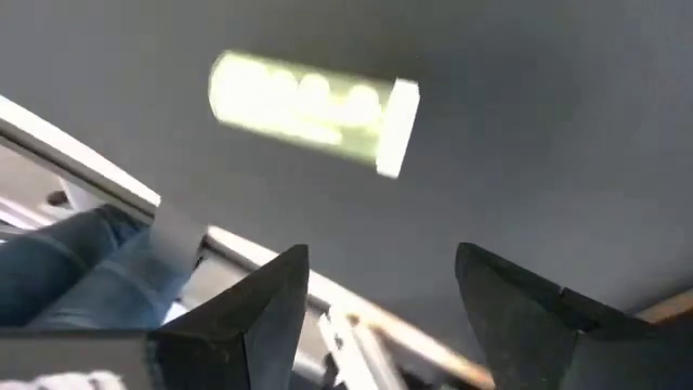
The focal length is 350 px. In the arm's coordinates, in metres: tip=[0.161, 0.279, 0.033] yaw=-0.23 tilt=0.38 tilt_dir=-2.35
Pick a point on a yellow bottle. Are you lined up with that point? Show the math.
Yellow bottle: at (314, 108)
Going straight down, the gripper lands at: (395, 183)
Error right in the picture ≈ -0.028 m
Error up in the picture ≈ 0.033 m
Picture right, in the arm's axes = (cos(yaw), sin(yaw)) = (cos(-0.23), sin(-0.23)) = (0.974, -0.228)
Picture up, in the arm's axes = (-sin(yaw), cos(yaw)) = (0.228, 0.974)
Move = error right * picture right + error up * picture up = -0.028 * (0.974, -0.228) + 0.033 * (0.228, 0.974) = (-0.020, 0.039) m
Target = tip + move = (0.161, 0.279) + (-0.020, 0.039) = (0.141, 0.318) m
Length of the move = sqrt((-0.020)^2 + 0.039^2) = 0.044 m
Lined up (within 0.02 m)? 0.044 >= 0.02, so no
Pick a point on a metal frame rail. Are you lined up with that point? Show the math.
Metal frame rail: at (75, 152)
Going straight down, the gripper lands at: (395, 183)
Error right in the picture ≈ -0.150 m
Error up in the picture ≈ -0.003 m
Picture right, in the arm's axes = (cos(yaw), sin(yaw)) = (cos(-0.23), sin(-0.23)) = (0.974, -0.228)
Picture up, in the arm's axes = (-sin(yaw), cos(yaw)) = (0.228, 0.974)
Move = error right * picture right + error up * picture up = -0.150 * (0.974, -0.228) + (-0.003) * (0.228, 0.974) = (-0.147, 0.031) m
Target = tip + move = (0.161, 0.279) + (-0.147, 0.031) = (0.014, 0.310) m
Length of the move = sqrt((-0.147)^2 + 0.031^2) = 0.150 m
Lined up (within 0.02 m)? 0.150 >= 0.02, so no
